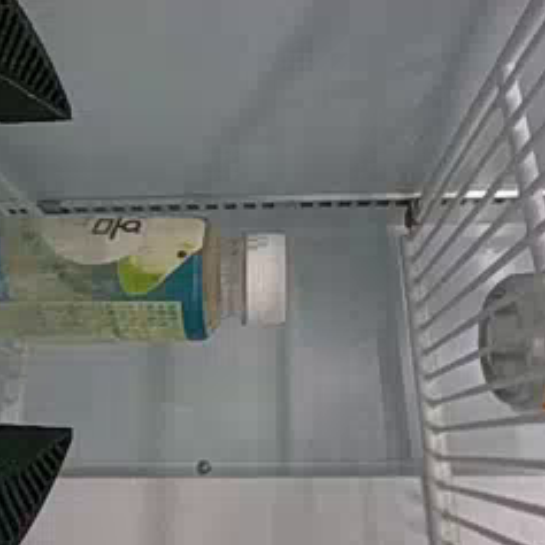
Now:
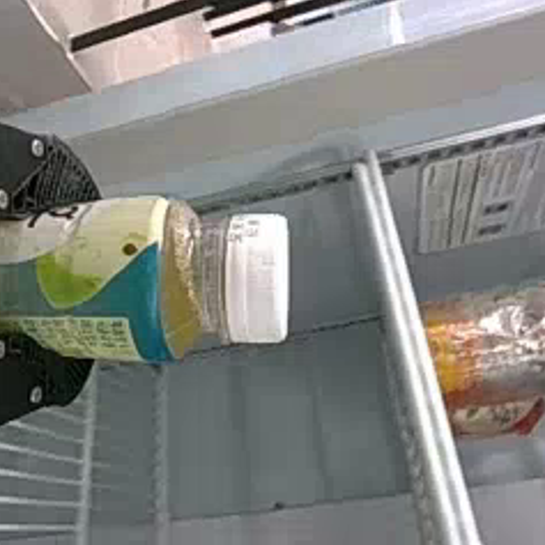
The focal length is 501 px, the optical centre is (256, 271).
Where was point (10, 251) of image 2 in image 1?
moved
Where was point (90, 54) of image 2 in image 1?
out of view
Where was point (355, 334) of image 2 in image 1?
[359, 225]
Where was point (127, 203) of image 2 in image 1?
moved
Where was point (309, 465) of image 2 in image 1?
[260, 411]
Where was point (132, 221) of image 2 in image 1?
moved
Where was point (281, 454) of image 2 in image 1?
[219, 388]
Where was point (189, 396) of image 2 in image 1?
hidden
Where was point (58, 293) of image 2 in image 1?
moved
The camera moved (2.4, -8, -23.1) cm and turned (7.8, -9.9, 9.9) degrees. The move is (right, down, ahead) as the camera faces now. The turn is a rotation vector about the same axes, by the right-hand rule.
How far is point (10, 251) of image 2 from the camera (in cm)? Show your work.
In image 1: it moved, so can't triangulate
Estimated depth ≈ 14.6 cm
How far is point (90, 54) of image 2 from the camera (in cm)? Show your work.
In image 1: out of view, so can't triangulate
Estimated depth ≈ 119.1 cm
